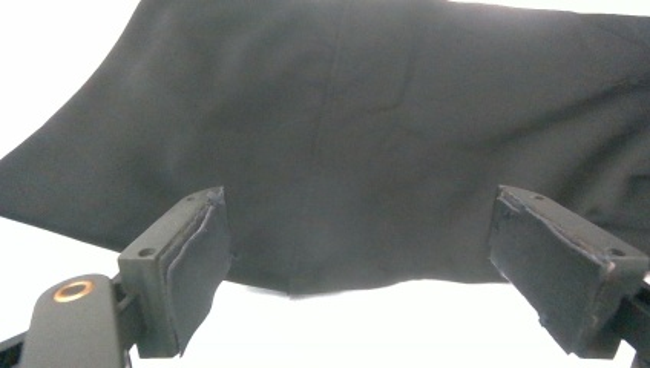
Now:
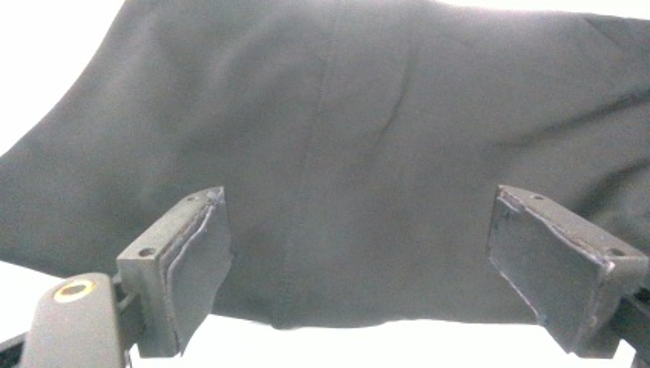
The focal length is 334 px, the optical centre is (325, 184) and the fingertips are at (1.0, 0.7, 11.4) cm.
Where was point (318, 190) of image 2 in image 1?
[326, 170]
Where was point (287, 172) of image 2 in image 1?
[298, 151]
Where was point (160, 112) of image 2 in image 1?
[180, 92]
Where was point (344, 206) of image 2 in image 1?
[350, 186]
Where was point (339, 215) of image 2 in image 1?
[347, 194]
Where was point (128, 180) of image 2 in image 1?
[149, 158]
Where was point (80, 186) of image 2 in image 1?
[103, 165]
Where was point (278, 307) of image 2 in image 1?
[289, 280]
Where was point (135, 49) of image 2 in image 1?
[155, 36]
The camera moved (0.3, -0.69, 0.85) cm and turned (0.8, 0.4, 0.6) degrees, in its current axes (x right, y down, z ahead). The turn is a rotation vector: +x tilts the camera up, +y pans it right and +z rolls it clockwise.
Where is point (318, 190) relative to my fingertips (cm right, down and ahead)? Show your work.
In image 1: (326, 170)
Lens distortion: small
With the camera's turn undone = (326, 170) rotated by (-0.8, -0.4, -0.6) degrees = (324, 175)
Shift in y = 175 − 190 = -15 px
Pixels from centre = 175 − 184 = -9 px
Depth = (focal length × move down − pixels from centre × move ahead) / shift = (334 × (-0.69) − (-9) × 0.85) / (-15) = (-230.46 − (-7.65)) / (-15) = -222.81 / (-15) = 14.9 cm
Right of the camera = (x − centre x) × depth / focal length = (318 − 325) × 14.9 / 334 = -0.3 cm
Down from the camera = (y − centre y) × depth / focal length = (190 − 184) × 14.9 / 334 = 0.3 cm
From the fingertips = (right, down, depth) − fingertips = (-0.3, 0.3, 14.9) − (1.0, 0.7, 11.4) = (-1.3, -0.4, 3.5) cm
Is that point where the fingertips would close? no
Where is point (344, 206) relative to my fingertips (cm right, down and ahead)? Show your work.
In image 1: (350, 186)
Lens distortion: small
With the camera's turn undone = (350, 186) rotated by (-0.8, -0.4, -0.6) degrees = (348, 190)
Shift in y = 190 − 206 = -16 px
Pixels from centre = 190 − 184 = 6 px
Depth = (focal length × move down − pixels from centre × move ahead) / shift = (334 × (-0.69) − 6 × 0.85) / (-16) = (-230.46 − 5.1) / (-16) = -235.56 / (-16) = 14.7 cm
Right of the camera = (x − centre x) × depth / focal length = (344 − 325) × 14.7 / 334 = 0.8 cm
Down from the camera = (y − centre y) × depth / focal length = (206 − 184) × 14.7 / 334 = 1.0 cm
From the fingertips = (right, down, depth) − fingertips = (0.8, 1.0, 14.7) − (1.0, 0.7, 11.4) = (-0.2, 0.3, 3.3) cm
Is that point where the fingertips would close? no
